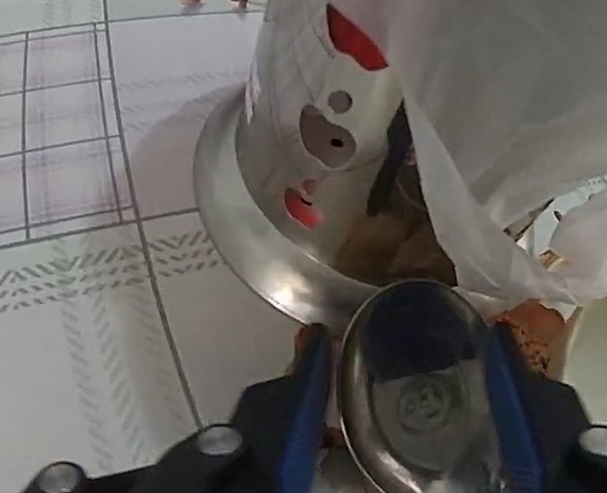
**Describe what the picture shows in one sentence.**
A dark gripper with blue inner pads is around a shiny oval metal object, next to a metal container with cut-out holes and a whitish plastic bag, on a table with a light checked covering.

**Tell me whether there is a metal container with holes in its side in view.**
Yes, a metal container with holes in its side is in view.

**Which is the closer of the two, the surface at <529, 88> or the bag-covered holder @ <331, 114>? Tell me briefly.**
The surface at <529, 88> is closer.

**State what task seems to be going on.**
The gripper seems to be picking up or placing a shiny oval metal object beside a metal container.

